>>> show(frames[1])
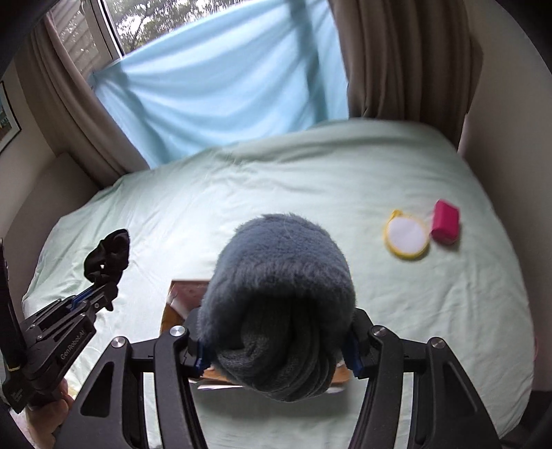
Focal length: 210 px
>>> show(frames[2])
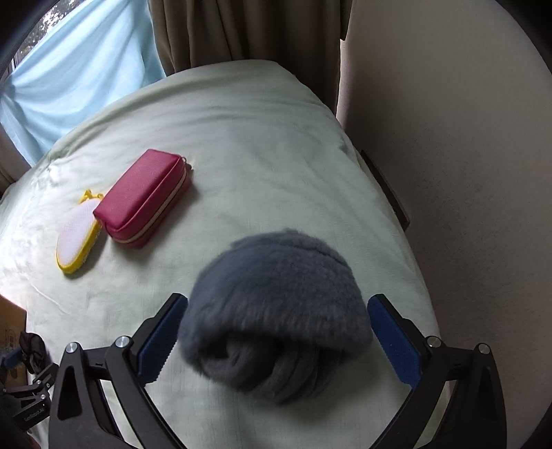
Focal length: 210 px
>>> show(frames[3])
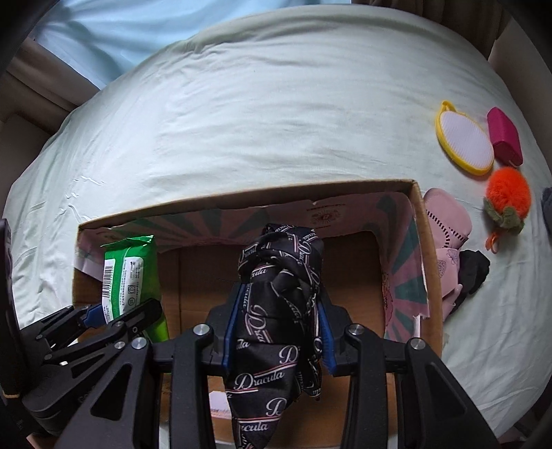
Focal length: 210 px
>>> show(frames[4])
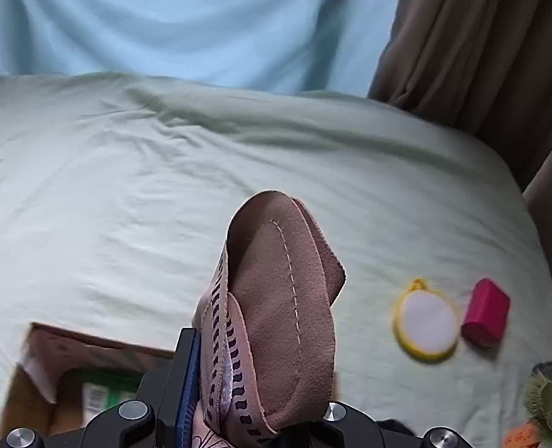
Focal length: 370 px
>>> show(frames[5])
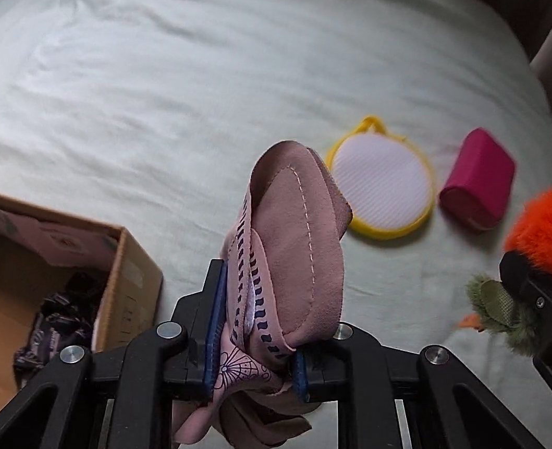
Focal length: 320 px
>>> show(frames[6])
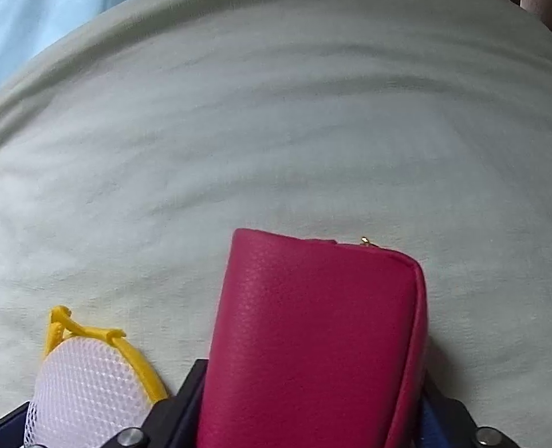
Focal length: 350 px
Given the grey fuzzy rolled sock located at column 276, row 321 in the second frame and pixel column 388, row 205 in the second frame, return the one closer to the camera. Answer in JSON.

{"answer": "grey fuzzy rolled sock located at column 276, row 321 in the second frame"}

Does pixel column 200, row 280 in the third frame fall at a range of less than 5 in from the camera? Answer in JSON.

{"answer": false}

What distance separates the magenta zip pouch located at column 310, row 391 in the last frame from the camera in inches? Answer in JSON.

{"answer_in": 3.2}

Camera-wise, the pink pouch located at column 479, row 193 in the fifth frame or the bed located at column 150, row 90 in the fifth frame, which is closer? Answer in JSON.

{"answer": "pink pouch"}

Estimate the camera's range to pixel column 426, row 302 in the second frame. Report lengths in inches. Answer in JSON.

{"answer_in": 4.6}

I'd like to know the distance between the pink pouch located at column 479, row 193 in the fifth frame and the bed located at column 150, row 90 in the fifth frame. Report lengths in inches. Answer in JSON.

{"answer_in": 13.7}

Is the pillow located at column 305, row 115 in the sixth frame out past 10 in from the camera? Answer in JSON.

{"answer": false}

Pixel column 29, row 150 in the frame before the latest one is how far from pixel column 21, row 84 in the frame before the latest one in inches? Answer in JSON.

{"answer_in": 5.3}

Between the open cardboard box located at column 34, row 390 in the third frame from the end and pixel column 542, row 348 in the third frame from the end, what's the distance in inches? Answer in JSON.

{"answer_in": 29.3}

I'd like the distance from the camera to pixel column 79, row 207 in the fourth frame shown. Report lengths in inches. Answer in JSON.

{"answer_in": 20.3}

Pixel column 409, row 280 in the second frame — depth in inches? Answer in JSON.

{"answer_in": 5.0}

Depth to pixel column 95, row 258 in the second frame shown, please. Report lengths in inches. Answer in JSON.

{"answer_in": 6.6}

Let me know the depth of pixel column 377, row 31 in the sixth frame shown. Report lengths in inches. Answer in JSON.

{"answer_in": 8.6}

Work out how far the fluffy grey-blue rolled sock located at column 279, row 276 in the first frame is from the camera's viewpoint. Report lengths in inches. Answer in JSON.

{"answer_in": 2.9}

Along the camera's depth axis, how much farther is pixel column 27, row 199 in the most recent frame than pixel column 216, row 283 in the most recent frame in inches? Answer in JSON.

{"answer_in": 3.5}

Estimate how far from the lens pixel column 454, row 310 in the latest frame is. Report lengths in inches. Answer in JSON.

{"answer_in": 4.6}

